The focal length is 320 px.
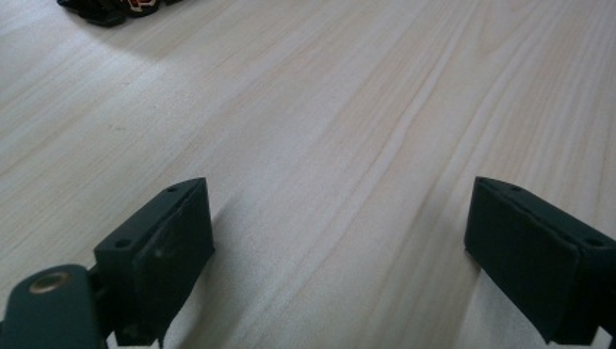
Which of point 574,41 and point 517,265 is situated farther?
point 574,41

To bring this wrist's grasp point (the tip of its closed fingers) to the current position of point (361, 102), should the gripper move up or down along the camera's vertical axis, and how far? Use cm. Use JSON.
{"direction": "up", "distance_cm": 3.8}

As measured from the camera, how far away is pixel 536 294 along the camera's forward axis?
67 millimetres

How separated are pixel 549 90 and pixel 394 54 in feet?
0.227

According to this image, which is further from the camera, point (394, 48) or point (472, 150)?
point (394, 48)

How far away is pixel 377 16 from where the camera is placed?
15.8 cm

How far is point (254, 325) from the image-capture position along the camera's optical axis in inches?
3.62

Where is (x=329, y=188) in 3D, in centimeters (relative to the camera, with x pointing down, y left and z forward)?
(0.5, -0.7, 11.3)

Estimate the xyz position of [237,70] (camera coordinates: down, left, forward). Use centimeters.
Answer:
(-4.6, 3.1, 13.9)

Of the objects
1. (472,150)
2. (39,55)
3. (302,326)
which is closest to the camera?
(302,326)

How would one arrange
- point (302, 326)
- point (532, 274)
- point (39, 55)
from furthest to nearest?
point (39, 55) → point (302, 326) → point (532, 274)

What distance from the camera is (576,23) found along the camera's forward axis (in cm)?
15.7

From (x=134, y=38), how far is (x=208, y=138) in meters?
0.072

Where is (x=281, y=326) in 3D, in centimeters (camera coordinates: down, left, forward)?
(4.4, 0.8, 9.2)

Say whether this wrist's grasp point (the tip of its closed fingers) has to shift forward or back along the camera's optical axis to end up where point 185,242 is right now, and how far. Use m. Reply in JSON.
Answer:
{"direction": "back", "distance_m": 0.037}

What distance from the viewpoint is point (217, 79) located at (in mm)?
137

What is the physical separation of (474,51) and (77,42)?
0.186 meters

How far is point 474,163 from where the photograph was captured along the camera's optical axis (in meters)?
0.119

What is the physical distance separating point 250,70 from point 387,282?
0.338 feet

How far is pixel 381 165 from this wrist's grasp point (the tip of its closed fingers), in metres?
0.021

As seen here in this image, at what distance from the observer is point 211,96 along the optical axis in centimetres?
13.2

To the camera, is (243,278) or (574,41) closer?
(243,278)

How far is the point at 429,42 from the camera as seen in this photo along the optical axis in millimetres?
149

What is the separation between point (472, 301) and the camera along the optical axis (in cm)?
9.6

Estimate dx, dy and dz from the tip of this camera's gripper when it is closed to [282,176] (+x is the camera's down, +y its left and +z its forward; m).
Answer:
(-0.007, 0.019, 0.002)

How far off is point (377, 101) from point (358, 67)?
2.0 centimetres

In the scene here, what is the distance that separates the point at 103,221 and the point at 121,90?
0.194ft
